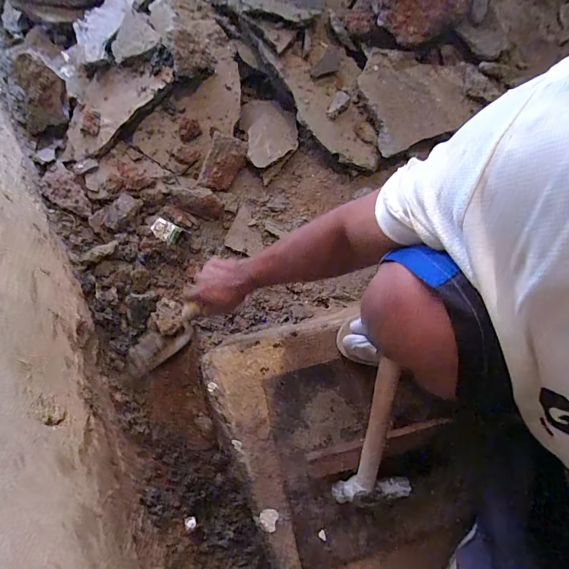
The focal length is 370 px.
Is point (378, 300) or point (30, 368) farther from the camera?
point (30, 368)

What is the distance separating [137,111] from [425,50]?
25.75 inches

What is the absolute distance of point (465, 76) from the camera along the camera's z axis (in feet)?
2.781

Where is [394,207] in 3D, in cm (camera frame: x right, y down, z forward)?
(8.2, -5.9, 28.3)

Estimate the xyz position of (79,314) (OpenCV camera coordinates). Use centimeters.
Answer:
(-39.0, 5.6, 66.9)

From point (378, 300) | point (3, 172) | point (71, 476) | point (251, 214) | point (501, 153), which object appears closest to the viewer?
point (501, 153)

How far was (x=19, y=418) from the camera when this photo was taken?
39.6 cm

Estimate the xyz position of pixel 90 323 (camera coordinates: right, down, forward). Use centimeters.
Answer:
(-38.6, 7.7, 70.2)

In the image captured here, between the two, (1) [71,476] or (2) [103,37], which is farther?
(2) [103,37]

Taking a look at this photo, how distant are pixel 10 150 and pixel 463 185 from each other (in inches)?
32.32

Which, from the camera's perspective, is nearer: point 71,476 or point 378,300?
point 378,300

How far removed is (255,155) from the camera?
845mm

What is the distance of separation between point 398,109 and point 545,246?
0.777 meters

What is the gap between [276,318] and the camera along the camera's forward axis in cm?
80.0

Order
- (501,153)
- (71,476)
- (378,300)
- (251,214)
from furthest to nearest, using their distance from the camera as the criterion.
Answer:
(251,214)
(71,476)
(378,300)
(501,153)

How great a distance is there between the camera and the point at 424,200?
25.1 cm

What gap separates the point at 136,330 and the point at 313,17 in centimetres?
77.4

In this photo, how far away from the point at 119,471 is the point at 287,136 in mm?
777

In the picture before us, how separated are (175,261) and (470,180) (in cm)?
68.2

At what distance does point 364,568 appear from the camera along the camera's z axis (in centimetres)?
59.7

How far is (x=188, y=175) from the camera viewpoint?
0.843 m

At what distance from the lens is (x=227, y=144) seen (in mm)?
823

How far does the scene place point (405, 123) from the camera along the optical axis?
85.2 cm
